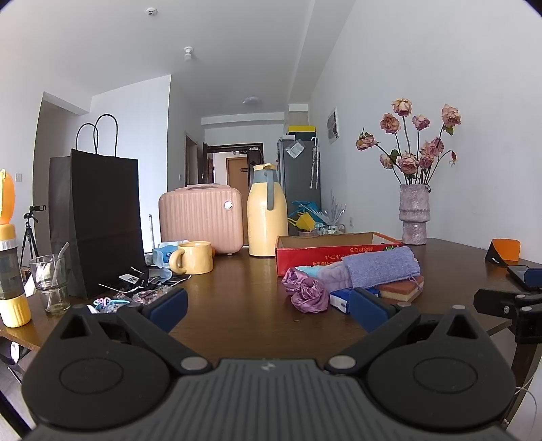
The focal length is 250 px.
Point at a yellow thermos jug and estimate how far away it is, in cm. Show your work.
Location: (266, 206)
Opposite edges: (247, 211), (286, 209)
Size in pixels = sqrt((286 - 247)**2 + (211 - 209)**2) = 39 px
Physical size ~ 13.1 cm
Distance = focal length * physical size / size in pixels = 250 * 13.1 / 39 = 84.0 cm
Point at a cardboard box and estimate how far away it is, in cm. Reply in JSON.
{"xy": [294, 250], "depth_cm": 58.7}
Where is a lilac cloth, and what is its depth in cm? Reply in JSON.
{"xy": [309, 294], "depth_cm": 39.7}
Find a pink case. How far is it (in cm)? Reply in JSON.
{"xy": [196, 212], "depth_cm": 83.2}
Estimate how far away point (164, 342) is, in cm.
6.7
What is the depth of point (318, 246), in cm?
79.6
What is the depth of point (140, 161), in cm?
278.8
